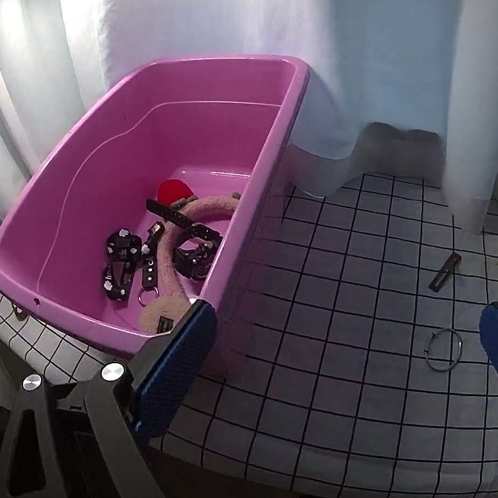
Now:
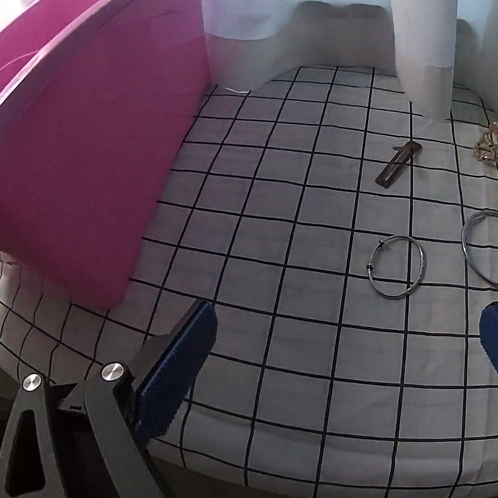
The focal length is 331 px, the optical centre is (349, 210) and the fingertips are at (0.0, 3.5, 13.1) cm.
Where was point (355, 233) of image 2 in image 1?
[416, 327]
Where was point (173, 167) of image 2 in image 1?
[271, 264]
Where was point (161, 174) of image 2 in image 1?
[264, 270]
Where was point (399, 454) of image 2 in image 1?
[442, 470]
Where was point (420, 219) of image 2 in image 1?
[459, 315]
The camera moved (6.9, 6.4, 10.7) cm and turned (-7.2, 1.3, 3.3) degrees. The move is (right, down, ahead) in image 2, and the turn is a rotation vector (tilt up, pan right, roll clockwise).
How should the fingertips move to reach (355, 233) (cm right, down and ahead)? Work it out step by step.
Same point in image 1: (416, 327)
Lens distortion: too large to triangulate
Depth ≈ 26.3 cm
Right of the camera = (x − centre x) × depth / focal length = (355 − 349) × 26.3 / 331 = 0.5 cm
Down from the camera = (y − centre y) × depth / focal length = (233 − 210) × 26.3 / 331 = 1.8 cm
From the fingertips = (right, down, depth) − fingertips = (0.5, 1.8, 26.3) − (0.0, 3.5, 13.1) = (0.5, -1.7, 13.2) cm
If I closed now, would that point be between the fingertips? no
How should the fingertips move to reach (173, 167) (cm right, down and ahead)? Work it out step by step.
Same point in image 1: (271, 264)
Lens distortion: too large to triangulate
Depth ≈ 29.0 cm
Right of the camera ≈ -17.3 cm
Down from the camera ≈ -4.1 cm
From the fingertips = (right, down, depth) − fingertips = (-17.3, -4.1, 29.0) − (0.0, 3.5, 13.1) = (-17.3, -7.6, 15.9) cm
If I closed now, would that point be between the fingertips? no
